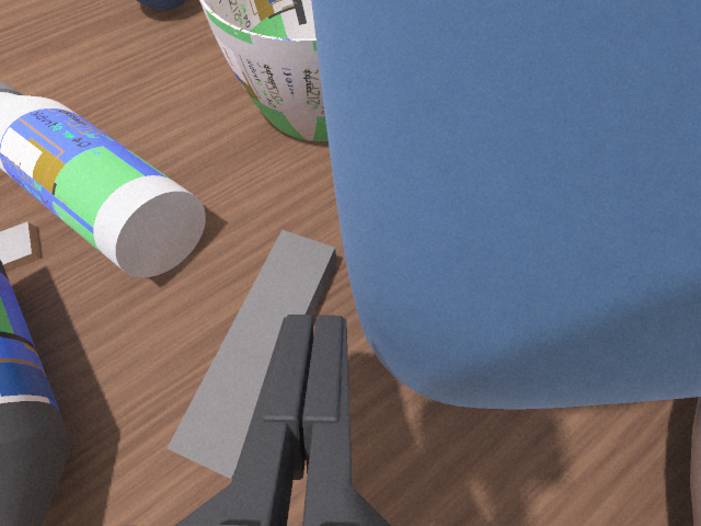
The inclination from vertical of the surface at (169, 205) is 0°.
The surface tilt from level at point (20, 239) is 0°.
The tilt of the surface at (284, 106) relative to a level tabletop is 78°.
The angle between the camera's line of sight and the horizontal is 65°.
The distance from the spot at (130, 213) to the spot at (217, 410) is 8.8cm.
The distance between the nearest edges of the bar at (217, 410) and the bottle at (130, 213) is 4.1cm.
